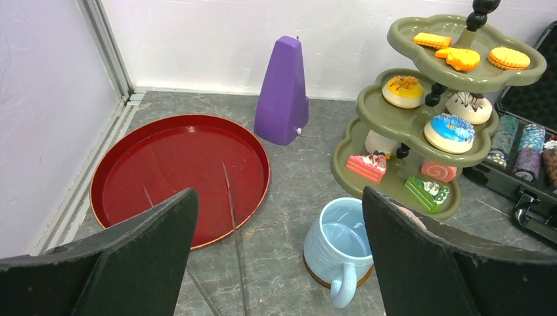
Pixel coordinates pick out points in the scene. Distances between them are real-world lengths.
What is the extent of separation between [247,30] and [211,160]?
0.29 m

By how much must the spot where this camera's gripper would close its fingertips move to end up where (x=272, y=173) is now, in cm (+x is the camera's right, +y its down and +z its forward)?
(-1.8, 0.9, 39.5)

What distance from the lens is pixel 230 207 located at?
0.48 meters

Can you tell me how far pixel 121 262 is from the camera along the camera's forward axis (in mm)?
78

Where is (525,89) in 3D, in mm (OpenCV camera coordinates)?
(539, -154, 624)

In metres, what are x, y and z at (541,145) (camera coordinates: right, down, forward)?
(0.512, -0.028, 0.557)

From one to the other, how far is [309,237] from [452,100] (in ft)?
1.09

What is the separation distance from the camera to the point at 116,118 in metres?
0.66

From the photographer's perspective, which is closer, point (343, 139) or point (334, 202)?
point (334, 202)

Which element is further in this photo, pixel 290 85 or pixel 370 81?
pixel 370 81

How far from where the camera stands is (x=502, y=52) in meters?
0.38

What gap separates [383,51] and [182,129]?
48.3 cm

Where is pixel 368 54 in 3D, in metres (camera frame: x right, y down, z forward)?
(0.199, -0.243, 0.656)

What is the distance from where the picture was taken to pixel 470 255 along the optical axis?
65mm

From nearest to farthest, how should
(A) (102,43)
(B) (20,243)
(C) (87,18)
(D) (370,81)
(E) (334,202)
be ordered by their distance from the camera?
(E) (334,202), (B) (20,243), (C) (87,18), (A) (102,43), (D) (370,81)

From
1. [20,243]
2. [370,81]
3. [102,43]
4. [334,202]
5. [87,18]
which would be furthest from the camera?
[370,81]

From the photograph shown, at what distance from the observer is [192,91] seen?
0.71 m

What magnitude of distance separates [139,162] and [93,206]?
0.396 ft

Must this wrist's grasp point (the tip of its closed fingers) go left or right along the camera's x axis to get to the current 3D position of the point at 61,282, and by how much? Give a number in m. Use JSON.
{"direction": "left", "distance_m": 0.043}

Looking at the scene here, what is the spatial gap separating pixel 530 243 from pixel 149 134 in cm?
73.1

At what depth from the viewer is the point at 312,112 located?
2.208 ft

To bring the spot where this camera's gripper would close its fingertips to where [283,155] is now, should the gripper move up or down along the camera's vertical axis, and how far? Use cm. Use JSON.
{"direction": "up", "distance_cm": 2.7}

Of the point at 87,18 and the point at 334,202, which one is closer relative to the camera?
the point at 334,202

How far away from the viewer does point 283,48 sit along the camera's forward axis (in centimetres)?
48.1

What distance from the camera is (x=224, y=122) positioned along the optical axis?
593 millimetres

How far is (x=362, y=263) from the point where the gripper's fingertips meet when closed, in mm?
251

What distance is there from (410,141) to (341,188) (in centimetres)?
16.1
